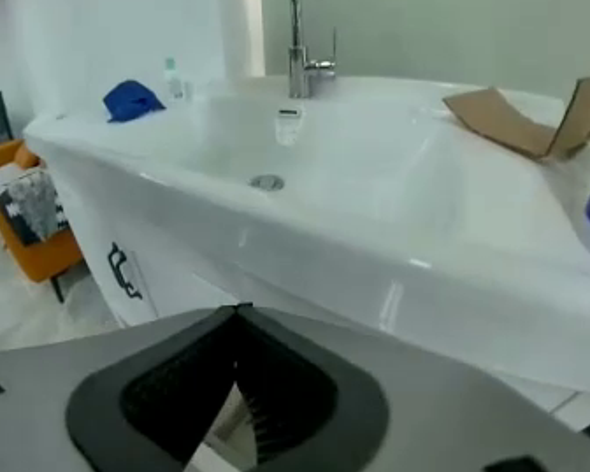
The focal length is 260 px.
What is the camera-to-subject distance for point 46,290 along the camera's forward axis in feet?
3.04

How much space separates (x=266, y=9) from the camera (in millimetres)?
614

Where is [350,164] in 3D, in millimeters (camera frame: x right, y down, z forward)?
(106, -130, 483)

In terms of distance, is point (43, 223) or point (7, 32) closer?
point (43, 223)

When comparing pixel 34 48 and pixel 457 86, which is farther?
pixel 34 48

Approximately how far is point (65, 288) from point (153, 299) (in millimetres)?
960

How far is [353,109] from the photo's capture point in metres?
0.47

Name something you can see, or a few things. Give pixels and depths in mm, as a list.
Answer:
- crumpled blue cloth (129, 100): 490 mm
- curved chrome tap (301, 67): 473 mm

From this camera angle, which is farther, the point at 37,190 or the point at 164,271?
the point at 37,190

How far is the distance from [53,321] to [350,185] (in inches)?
48.55

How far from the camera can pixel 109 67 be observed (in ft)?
2.70

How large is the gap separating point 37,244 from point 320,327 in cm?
116.1

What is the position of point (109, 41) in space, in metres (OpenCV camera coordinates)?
(-0.777, -0.817, 0.739)

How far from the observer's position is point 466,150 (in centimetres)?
30.9

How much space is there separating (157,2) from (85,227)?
0.76m

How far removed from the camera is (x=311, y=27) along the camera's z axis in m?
0.60

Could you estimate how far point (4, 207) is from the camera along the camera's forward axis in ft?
1.92

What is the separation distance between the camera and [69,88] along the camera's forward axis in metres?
1.09
